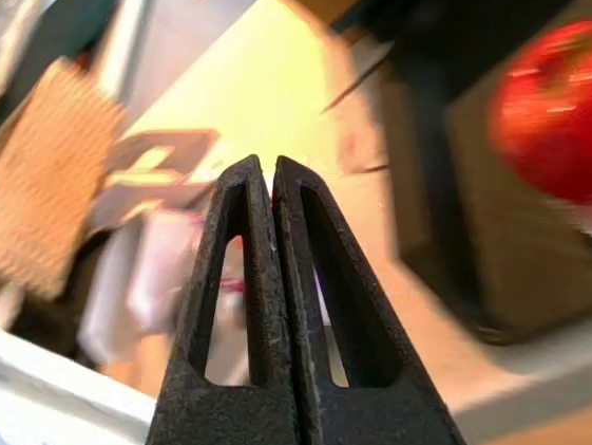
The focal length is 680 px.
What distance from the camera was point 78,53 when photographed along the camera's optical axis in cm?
141.5

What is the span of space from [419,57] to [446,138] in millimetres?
82

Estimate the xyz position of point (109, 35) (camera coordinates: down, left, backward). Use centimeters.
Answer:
(-40.6, 40.7, -143.4)

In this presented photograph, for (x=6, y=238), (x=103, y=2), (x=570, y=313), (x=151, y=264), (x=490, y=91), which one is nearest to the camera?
(x=570, y=313)

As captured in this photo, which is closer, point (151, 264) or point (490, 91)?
point (490, 91)

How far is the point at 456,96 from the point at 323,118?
152 millimetres

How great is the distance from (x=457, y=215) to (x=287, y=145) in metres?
0.250

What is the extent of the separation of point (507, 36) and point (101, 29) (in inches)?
47.13

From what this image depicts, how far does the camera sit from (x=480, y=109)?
17.58 inches

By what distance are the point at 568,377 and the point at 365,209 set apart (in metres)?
0.198

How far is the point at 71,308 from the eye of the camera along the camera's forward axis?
2.497 feet

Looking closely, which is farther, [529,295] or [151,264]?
[151,264]

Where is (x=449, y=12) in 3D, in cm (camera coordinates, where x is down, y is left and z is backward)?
(-15.6, -11.1, -51.8)

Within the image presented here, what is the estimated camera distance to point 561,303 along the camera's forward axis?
0.339 metres

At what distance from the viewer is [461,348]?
0.371 meters

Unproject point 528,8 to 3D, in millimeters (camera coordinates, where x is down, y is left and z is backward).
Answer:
(-138, -148, -456)

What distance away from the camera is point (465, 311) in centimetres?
36.0

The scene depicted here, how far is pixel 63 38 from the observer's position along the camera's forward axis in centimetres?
138.6

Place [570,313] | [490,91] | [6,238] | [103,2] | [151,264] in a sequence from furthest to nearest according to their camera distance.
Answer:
[103,2]
[6,238]
[151,264]
[490,91]
[570,313]

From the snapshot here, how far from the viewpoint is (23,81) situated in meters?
1.310

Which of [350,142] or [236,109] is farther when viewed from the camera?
[236,109]

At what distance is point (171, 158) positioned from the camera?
76.4 cm

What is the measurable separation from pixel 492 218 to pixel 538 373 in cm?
9.7
